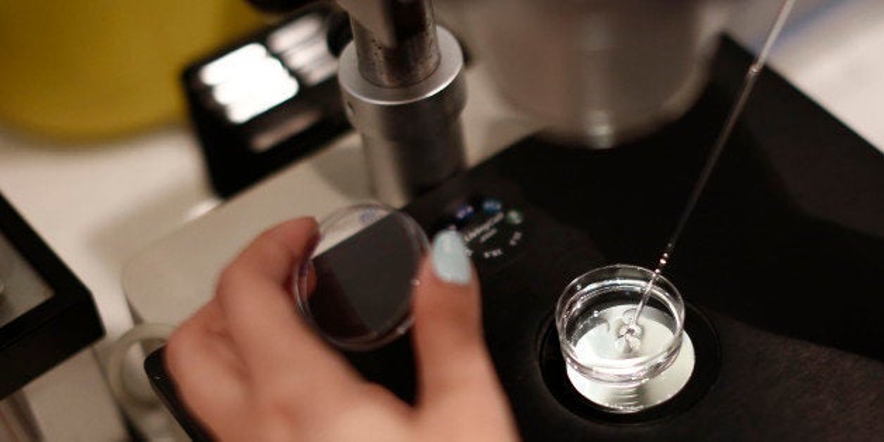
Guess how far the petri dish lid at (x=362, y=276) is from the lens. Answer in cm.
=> 48.2
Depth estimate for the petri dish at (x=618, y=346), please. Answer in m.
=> 0.457
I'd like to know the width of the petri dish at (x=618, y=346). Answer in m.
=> 0.035
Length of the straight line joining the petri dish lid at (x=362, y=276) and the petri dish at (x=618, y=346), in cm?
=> 7.6
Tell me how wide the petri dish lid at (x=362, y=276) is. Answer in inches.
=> 1.6
